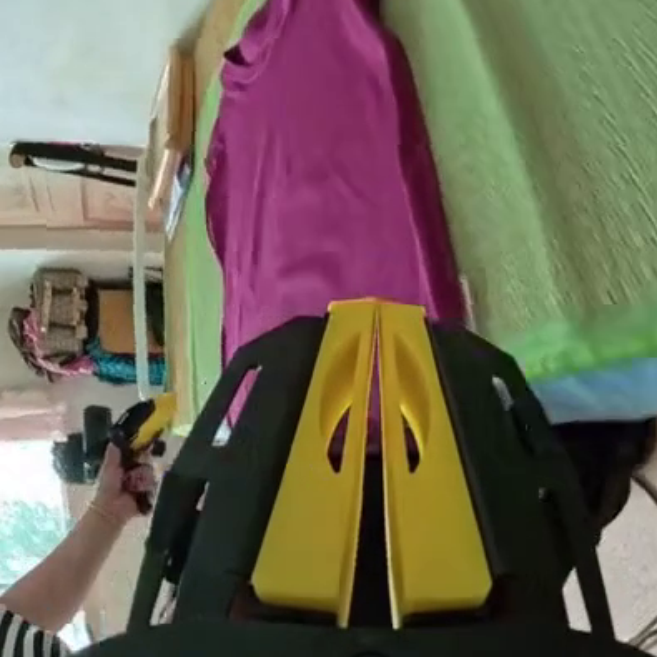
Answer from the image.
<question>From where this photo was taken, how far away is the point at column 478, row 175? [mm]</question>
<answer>Roughly 333 mm</answer>
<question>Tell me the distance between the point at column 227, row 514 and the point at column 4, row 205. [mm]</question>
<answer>Roughly 3096 mm</answer>
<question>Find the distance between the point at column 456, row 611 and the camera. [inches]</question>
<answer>Roughly 2.3 in</answer>
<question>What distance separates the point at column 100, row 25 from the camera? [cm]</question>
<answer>Roughly 119.6 cm</answer>
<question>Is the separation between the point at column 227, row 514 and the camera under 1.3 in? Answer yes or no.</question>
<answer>No</answer>
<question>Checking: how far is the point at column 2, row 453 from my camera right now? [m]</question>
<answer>Roughly 3.657 m</answer>
